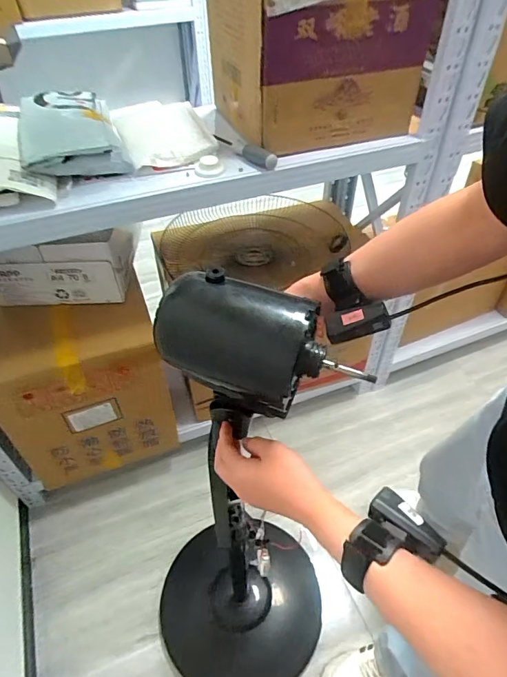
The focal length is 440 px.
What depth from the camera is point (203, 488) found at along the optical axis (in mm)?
1388

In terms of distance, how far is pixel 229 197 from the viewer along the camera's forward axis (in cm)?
92.4

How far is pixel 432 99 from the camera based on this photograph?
889 mm

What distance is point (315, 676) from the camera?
3.374ft

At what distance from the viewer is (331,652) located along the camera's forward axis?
41.74 inches

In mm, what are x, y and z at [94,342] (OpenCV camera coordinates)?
(-367, 9, 1021)

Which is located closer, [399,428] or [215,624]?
[215,624]

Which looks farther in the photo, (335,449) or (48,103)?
(335,449)

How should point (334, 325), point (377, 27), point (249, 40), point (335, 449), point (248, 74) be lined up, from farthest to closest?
point (335, 449) → point (248, 74) → point (249, 40) → point (377, 27) → point (334, 325)

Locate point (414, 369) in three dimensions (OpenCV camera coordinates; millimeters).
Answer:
(601, 114, 1648)

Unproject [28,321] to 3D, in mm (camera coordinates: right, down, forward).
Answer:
(-579, -43, 1137)

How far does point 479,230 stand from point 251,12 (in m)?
0.748

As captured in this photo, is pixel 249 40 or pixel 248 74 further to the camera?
pixel 248 74

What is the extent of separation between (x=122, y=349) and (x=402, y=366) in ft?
3.375

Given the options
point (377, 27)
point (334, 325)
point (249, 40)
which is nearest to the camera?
point (334, 325)

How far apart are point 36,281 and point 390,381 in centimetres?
120.5

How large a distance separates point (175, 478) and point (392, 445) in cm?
73.0

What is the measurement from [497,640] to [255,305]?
30.2 cm

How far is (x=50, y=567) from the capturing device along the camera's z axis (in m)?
1.273

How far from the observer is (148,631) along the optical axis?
111.0 cm

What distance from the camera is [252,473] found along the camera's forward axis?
1.380 ft

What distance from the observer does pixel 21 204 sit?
31.36 inches

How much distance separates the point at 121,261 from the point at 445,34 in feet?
2.638
